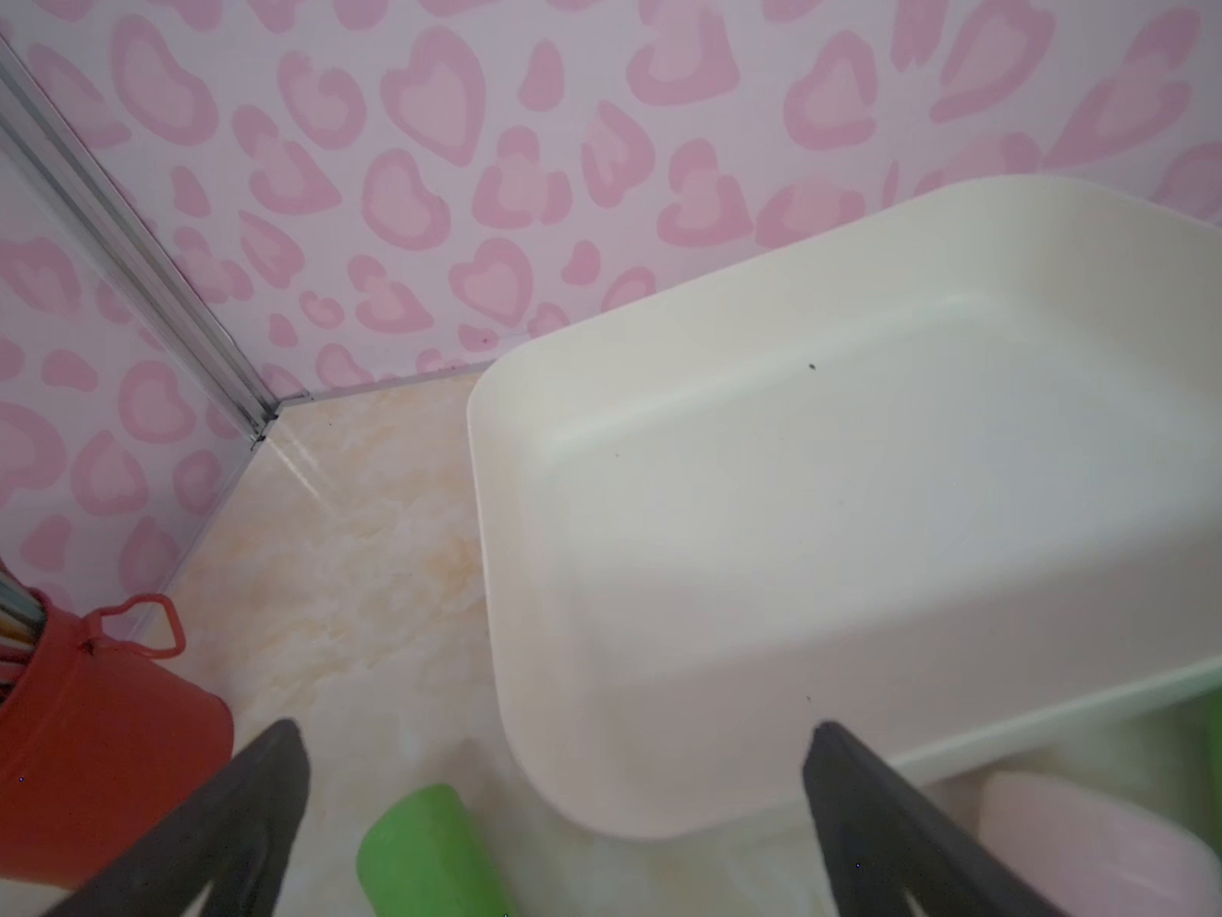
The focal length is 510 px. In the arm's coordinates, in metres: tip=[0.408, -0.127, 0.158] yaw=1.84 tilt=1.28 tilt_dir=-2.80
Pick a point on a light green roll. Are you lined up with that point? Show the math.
Light green roll: at (425, 867)
Where the gripper would land if lowered vertically: (647, 890)
Error right in the picture ≈ -0.076 m
Error up in the picture ≈ 0.004 m
Picture right, in the arm's axes = (cos(yaw), sin(yaw)) = (cos(1.84), sin(1.84)) = (-0.266, 0.964)
Picture up, in the arm's axes = (-sin(yaw), cos(yaw)) = (-0.964, -0.266)
Move = error right · picture right + error up · picture up = -0.076 · (-0.266, 0.964) + 0.004 · (-0.964, -0.266) = (0.016, -0.074) m
Goal = tip + move = (0.408, -0.127) + (0.016, -0.074) = (0.424, -0.201) m
Distance to move = √(0.016² + (-0.074)²) = 0.076 m
Lined up (within 0.02 m)? 0.076 ≥ 0.02, so no
